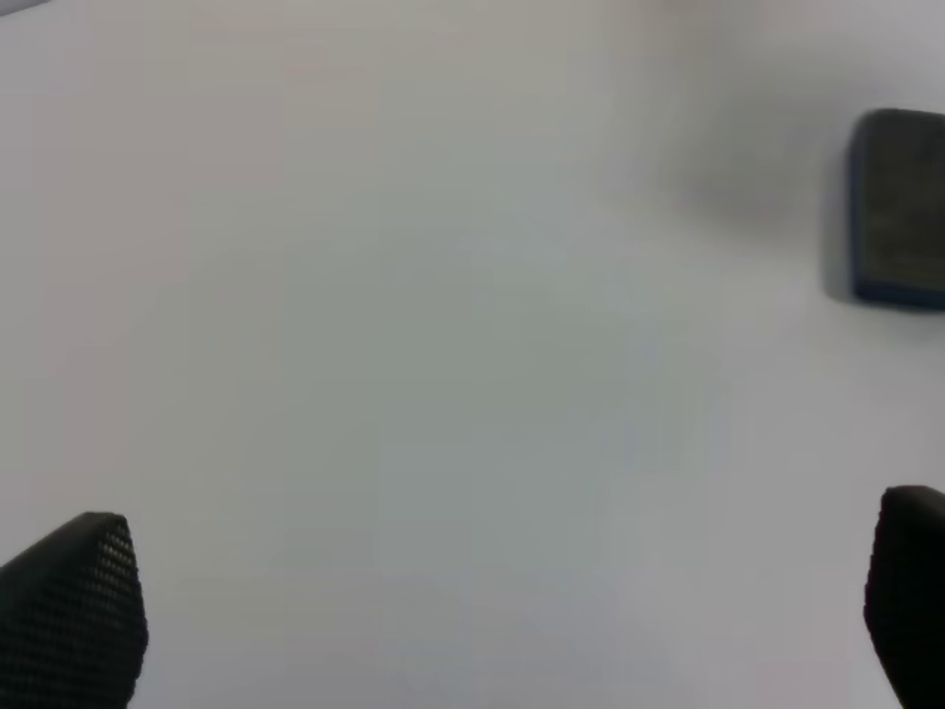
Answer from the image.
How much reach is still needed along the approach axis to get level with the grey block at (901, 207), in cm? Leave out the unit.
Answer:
32.9
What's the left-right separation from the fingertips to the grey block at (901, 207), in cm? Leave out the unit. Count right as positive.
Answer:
+20.5
